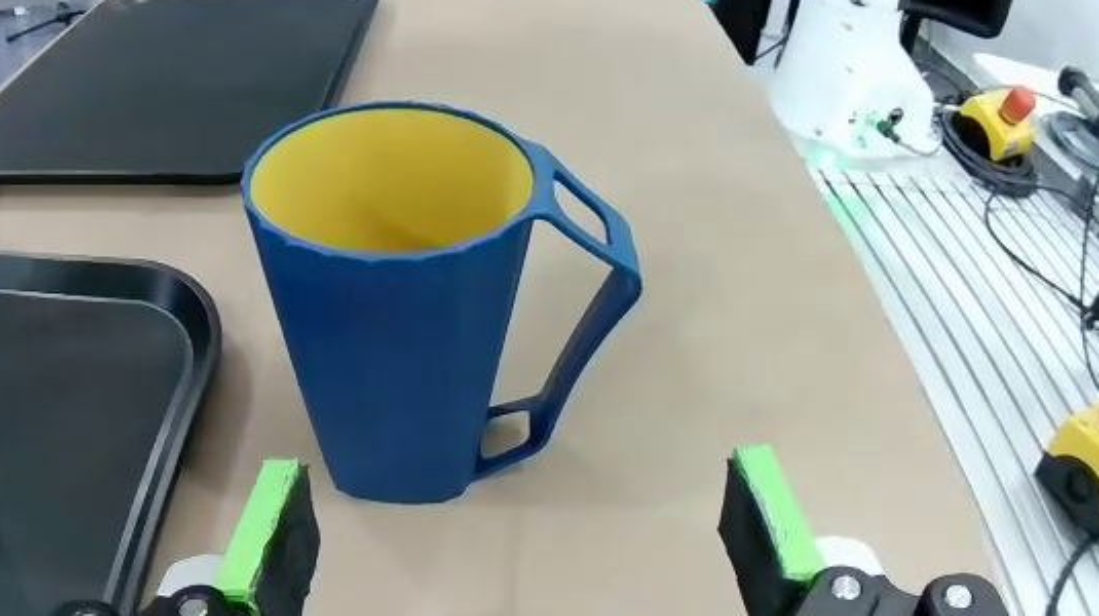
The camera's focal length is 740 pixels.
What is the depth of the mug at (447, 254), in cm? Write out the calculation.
Real size: about 12.6 cm
Edge pixels: (401, 103), (512, 464)
Apparent size = sqrt((512 - 401)^2 + (464 - 103)^2) = 378 px
Depth = focal length * real size / apparent size = 740 * 12.6 / 378 = 24.7 cm
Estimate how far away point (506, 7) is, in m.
0.62
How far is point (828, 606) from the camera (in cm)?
8.8
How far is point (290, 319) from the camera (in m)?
0.19
